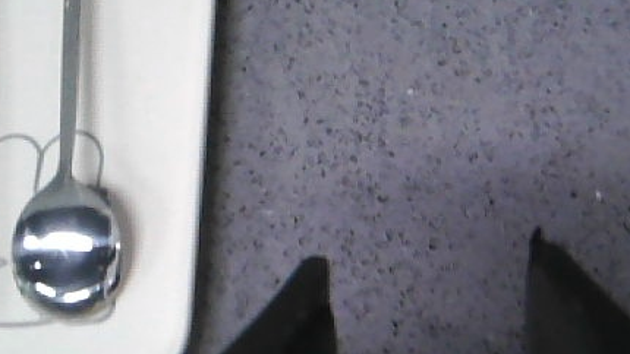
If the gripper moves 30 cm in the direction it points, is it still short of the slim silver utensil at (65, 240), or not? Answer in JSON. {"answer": false}
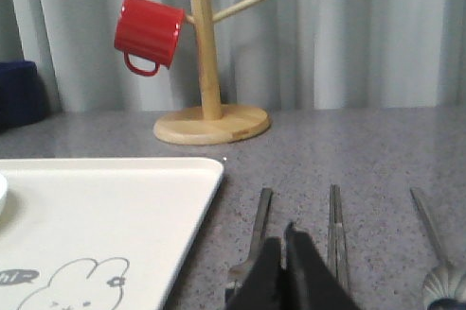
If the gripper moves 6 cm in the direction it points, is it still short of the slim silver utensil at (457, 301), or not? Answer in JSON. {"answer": true}
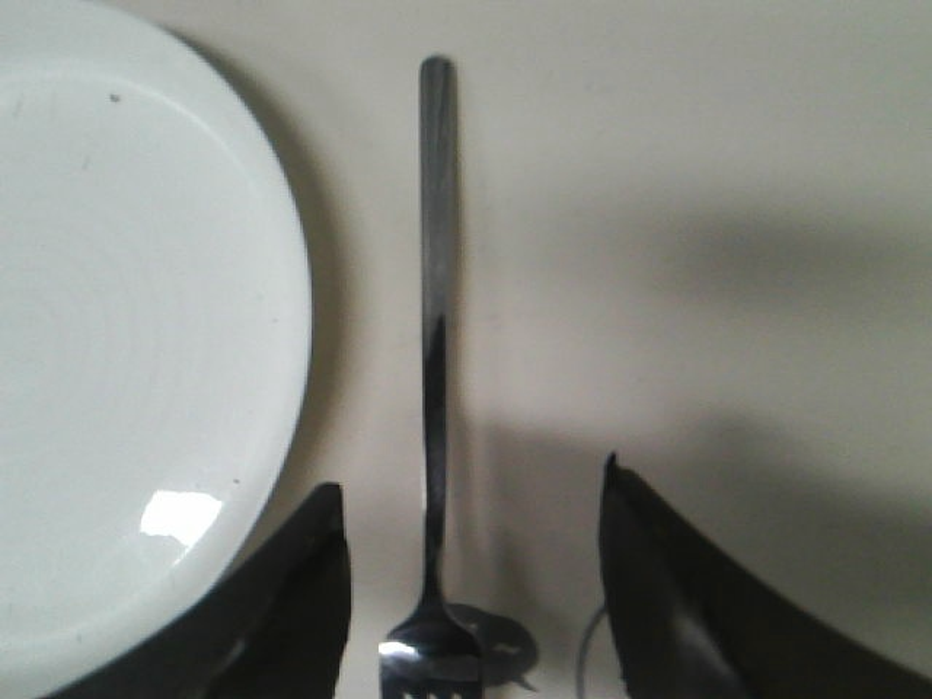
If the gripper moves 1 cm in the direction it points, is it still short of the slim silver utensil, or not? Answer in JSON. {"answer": true}
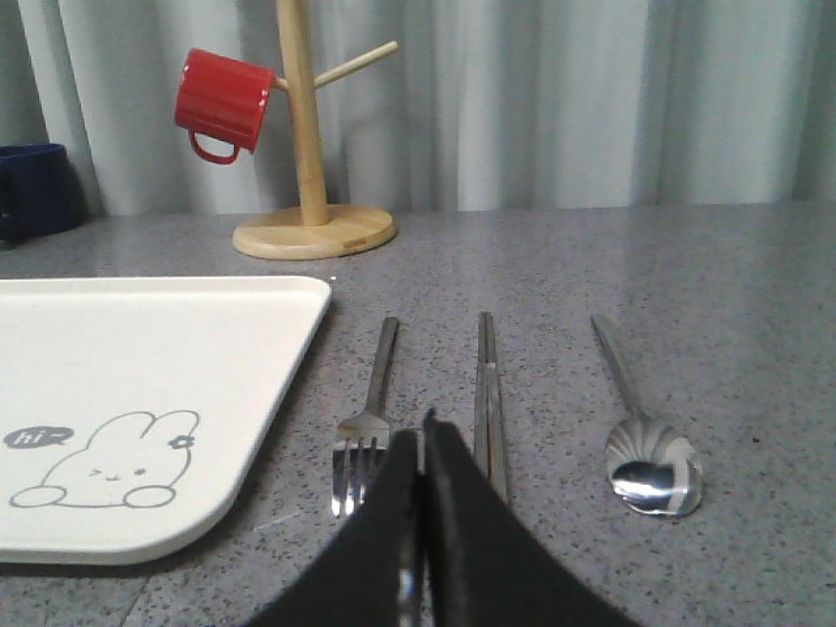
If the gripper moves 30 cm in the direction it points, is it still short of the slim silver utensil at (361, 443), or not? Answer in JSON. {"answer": false}
